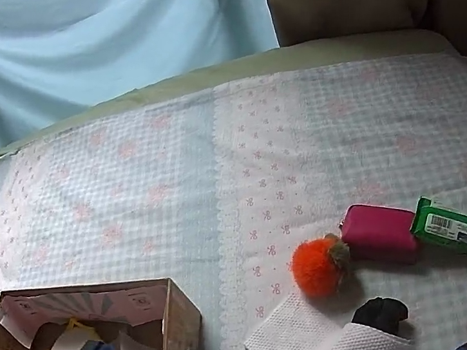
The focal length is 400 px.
Q: From the viewpoint of someone looking back toward the camera, is the orange pompom right of the green wipes pack?
A) no
B) yes
A: B
Q: Someone named the side of the green wipes pack that the orange pompom is on and got it right. Which side did they name, left or right?
A) left
B) right
A: A
